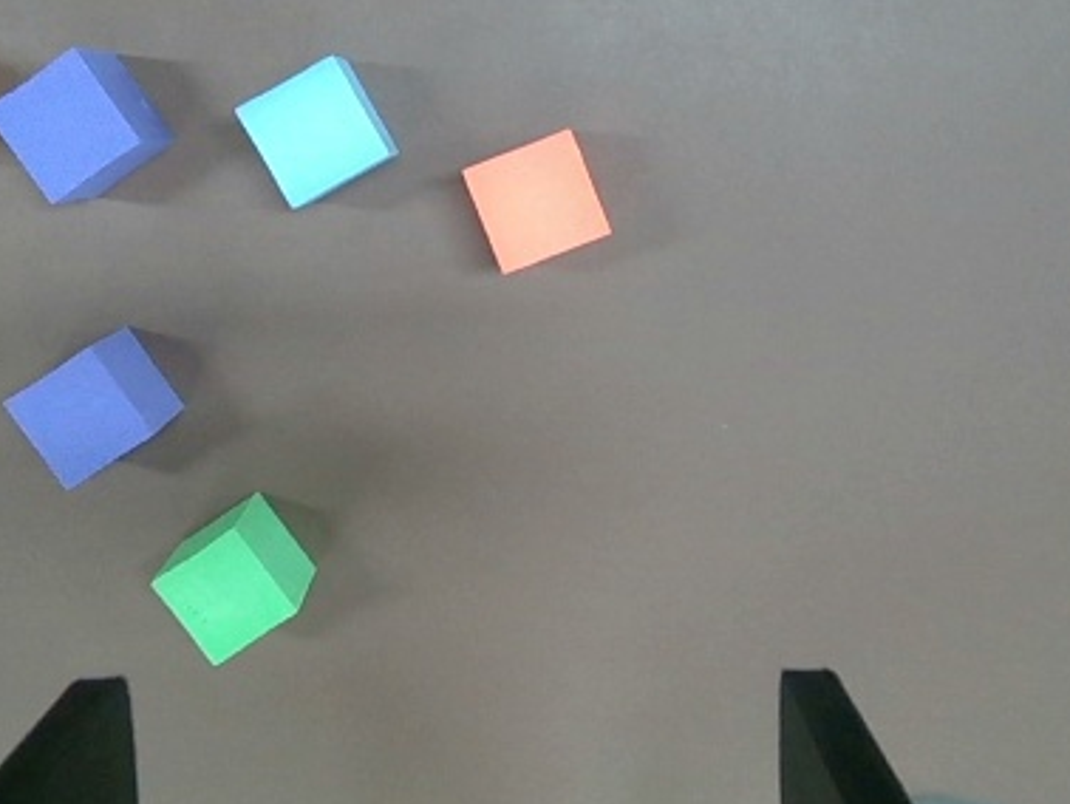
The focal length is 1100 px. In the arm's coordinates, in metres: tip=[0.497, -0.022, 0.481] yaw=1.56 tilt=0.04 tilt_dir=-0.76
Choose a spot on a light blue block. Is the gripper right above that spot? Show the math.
Light blue block: at (318, 134)
Where the gripper would land: (525, 275)
Gap right in the picture ≈ -0.107 m
Gap up in the picture ≈ 0.084 m
Picture right, in the arm's axes = (cos(yaw), sin(yaw)) = (cos(1.56), sin(1.56)) = (0.011, 1.000)
Picture up, in the arm's axes = (-sin(yaw), cos(yaw)) = (-1.000, 0.011)
Move = gap right · picture right + gap up · picture up = -0.107 · (0.011, 1.000) + 0.084 · (-1.000, 0.011) = (-0.085, -0.106) m
Goal = tip + move = (0.497, -0.022) + (-0.085, -0.106) = (0.412, -0.128) m
Distance to move = √((-0.085)² + (-0.106)²) = 0.136 m
Lined up (within 0.02 m)? 0.136 ≥ 0.02, so no
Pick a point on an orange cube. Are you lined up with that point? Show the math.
Orange cube: at (533, 191)
Where the gripper would land: (525, 275)
Gap right in the picture ≈ 0.005 m
Gap up in the picture ≈ 0.053 m
Picture right, in the arm's axes = (cos(yaw), sin(yaw)) = (cos(1.56), sin(1.56)) = (0.011, 1.000)
Picture up, in the arm's axes = (-sin(yaw), cos(yaw)) = (-1.000, 0.011)
Move = gap right · picture right + gap up · picture up = 0.005 · (0.011, 1.000) + 0.053 · (-1.000, 0.011) = (-0.053, 0.006) m
Goal = tip + move = (0.497, -0.022) + (-0.053, 0.006) = (0.444, -0.016) m
Distance to move = √((-0.053)² + 0.006²) = 0.053 m
Lined up (within 0.02 m)? 0.053 ≥ 0.02, so no
